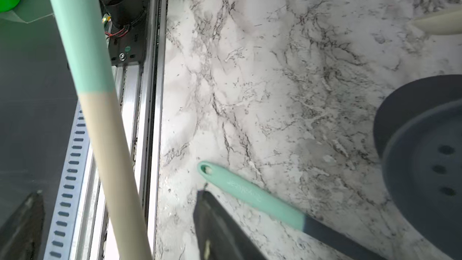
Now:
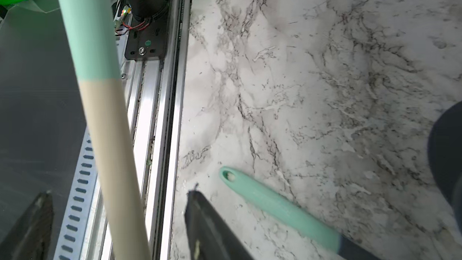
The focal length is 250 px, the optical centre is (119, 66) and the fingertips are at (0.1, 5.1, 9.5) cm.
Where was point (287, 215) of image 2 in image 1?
[259, 201]
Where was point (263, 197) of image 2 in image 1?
[237, 187]
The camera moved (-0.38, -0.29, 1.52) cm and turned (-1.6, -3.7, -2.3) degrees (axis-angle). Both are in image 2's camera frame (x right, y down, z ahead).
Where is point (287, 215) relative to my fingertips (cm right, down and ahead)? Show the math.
In image 1: (259, 201)
Lens distortion: small
Corrected for the turn = (259, 201) rotated by (1.6, 3.7, 2.3) degrees = (273, 203)
Shift in x = 273 - 287 = -14 px
Pixels from centre = 273 - 119 = 154 px
Depth = (focal length * move right - pixels from centre * move ahead) / shift = (250 * (-0.38) - 154 * 1.52) / (-14) = (-95 - 234.08) / (-14) = -329.08 / (-14) = 23.5 cm
Right of the camera ~ 15.9 cm
Down from the camera ~ 13.1 cm
Offset = (right, down, depth) - fingertips = (15.9, 13.1, 23.5) - (0.1, 5.1, 9.5) = (15.8, 8.0, 14.0) cm
If I closed now, would that point be between the fingertips? no
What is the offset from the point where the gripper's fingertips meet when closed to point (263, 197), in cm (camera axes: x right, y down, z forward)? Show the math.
In image 1: (237, 187)
Lens distortion: small
Corrected for the turn = (237, 187) rotated by (1.6, 3.7, 2.3) degrees = (251, 187)
Shift in x = 251 - 263 = -12 px
Pixels from centre = 251 - 119 = 132 px
Depth = (focal length * move right - pixels from centre * move ahead) / shift = (250 * (-0.38) - 132 * 1.52) / (-12) = (-95 - 200.64) / (-12) = -295.64 / (-12) = 24.6 cm
Right of the camera ~ 14.2 cm
Down from the camera ~ 12.2 cm
Offset = (right, down, depth) - fingertips = (14.2, 12.2, 24.6) - (0.1, 5.1, 9.5) = (14.1, 7.1, 15.1) cm
If I closed now, would that point be between the fingertips? no
